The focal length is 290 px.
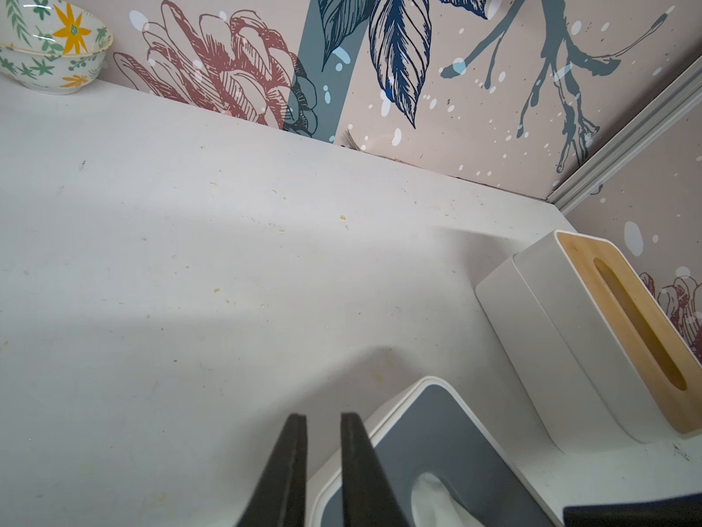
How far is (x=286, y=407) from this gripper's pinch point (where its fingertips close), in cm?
12.8

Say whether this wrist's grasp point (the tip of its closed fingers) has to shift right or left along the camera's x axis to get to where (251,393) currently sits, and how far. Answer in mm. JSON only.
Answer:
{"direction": "left", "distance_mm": 62}

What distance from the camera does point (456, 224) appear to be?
46.5 cm

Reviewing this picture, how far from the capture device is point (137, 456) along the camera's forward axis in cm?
15.9

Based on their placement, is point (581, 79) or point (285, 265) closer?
point (285, 265)

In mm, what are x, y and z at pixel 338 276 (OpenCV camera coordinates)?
(-14, 11, 303)

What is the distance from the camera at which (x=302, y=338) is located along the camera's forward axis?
0.244m

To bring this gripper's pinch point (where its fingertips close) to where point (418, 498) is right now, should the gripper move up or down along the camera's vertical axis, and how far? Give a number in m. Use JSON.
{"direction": "down", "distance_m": 0.063}

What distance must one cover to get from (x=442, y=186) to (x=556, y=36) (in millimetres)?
273

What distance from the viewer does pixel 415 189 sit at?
0.480 meters

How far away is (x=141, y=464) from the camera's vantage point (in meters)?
0.157

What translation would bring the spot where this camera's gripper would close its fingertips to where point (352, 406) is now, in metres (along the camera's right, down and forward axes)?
(0.008, 0.054, 0.134)

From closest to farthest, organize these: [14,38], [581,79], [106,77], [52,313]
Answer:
[52,313]
[14,38]
[106,77]
[581,79]

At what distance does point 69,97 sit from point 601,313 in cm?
55.3

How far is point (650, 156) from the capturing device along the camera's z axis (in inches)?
24.43

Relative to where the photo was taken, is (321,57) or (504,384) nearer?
(504,384)

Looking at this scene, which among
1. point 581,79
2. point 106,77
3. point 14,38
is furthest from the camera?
point 581,79

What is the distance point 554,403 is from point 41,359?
1.314 ft

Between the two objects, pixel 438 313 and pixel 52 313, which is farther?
pixel 438 313

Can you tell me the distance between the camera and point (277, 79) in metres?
0.411

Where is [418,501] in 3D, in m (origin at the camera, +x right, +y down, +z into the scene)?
(0.033, 0.112, 0.155)

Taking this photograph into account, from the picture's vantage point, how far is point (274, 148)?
38.9cm

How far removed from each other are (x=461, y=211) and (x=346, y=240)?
9.81 inches

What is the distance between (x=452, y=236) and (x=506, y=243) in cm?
11.7

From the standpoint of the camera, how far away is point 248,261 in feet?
0.872

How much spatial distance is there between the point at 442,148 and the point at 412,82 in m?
0.143

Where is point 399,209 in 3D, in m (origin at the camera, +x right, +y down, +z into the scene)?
(0.066, -0.072, 0.425)
